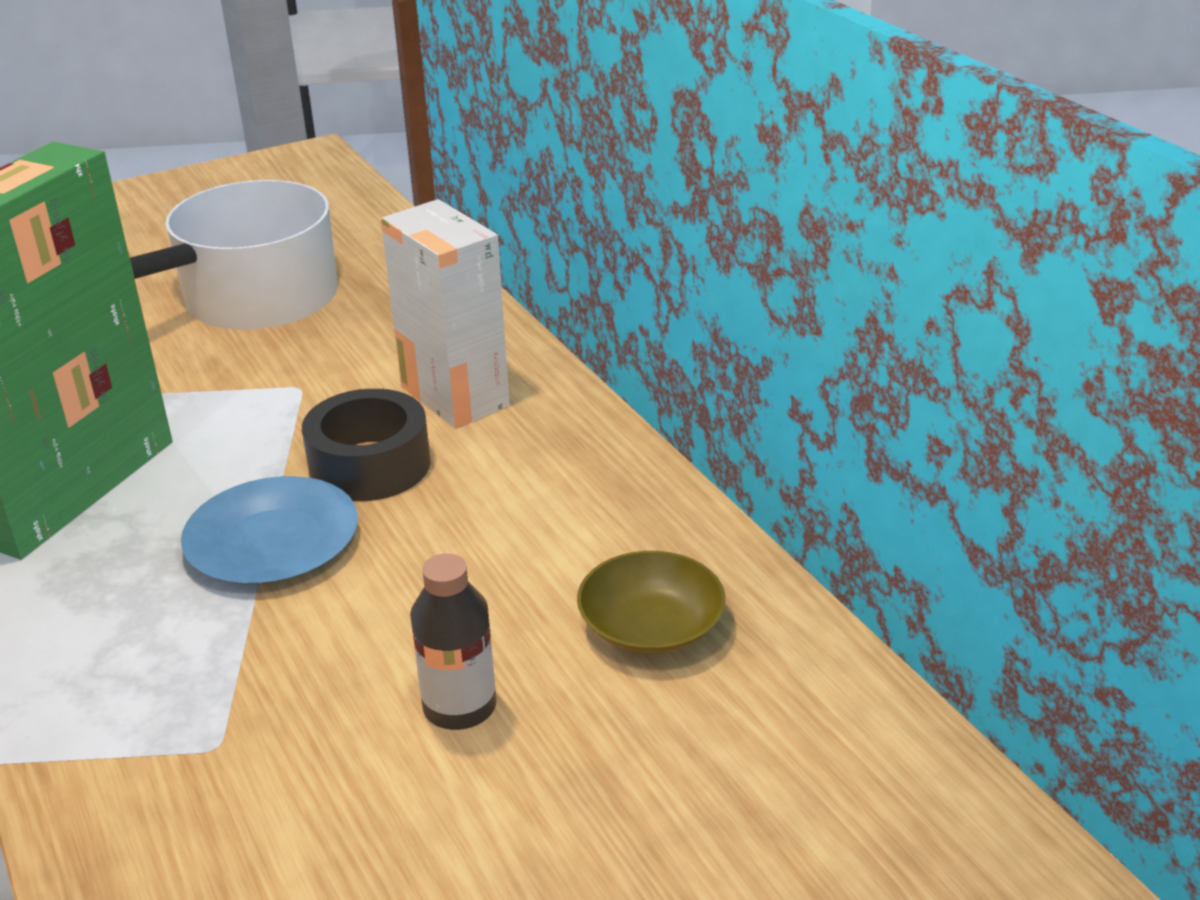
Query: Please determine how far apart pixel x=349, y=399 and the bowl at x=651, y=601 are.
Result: 0.36 meters
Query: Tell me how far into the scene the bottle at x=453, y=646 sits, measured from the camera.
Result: 0.96 meters
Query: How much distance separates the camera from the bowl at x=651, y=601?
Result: 1.11 meters
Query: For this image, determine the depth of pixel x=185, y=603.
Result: 1.12 meters
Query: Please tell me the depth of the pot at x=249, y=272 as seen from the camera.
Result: 1.45 meters
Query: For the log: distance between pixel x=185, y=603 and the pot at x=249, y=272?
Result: 0.45 meters
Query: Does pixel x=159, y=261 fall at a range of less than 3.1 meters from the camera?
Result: yes
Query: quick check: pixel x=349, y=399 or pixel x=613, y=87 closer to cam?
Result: pixel x=349, y=399
